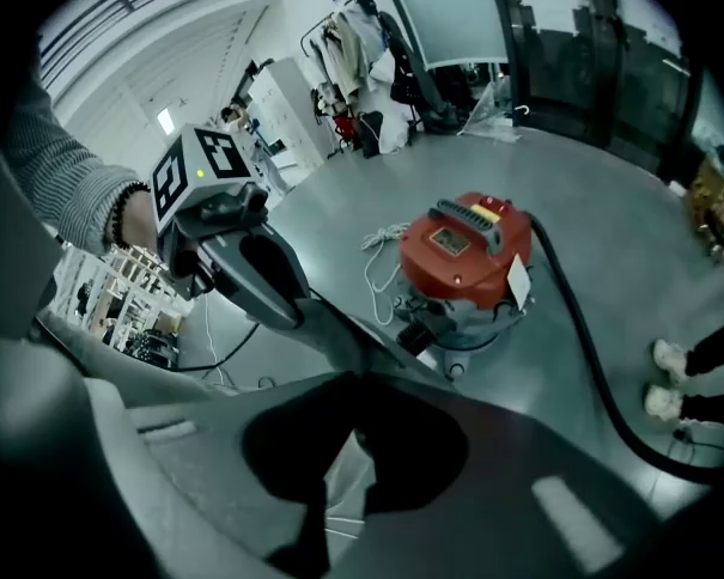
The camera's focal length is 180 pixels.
Range to the vacuum cleaner, in centimetres? Answer N/A if you can't see it.
Around 25.7 cm
Estimate how far from the lens the surface at 341,241 is. Measure in centimetres.
Around 109.2 cm
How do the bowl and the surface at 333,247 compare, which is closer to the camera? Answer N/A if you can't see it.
N/A
whether the surface at 394,292 is farther from the viewer than the surface at 474,130
(yes/no)
No
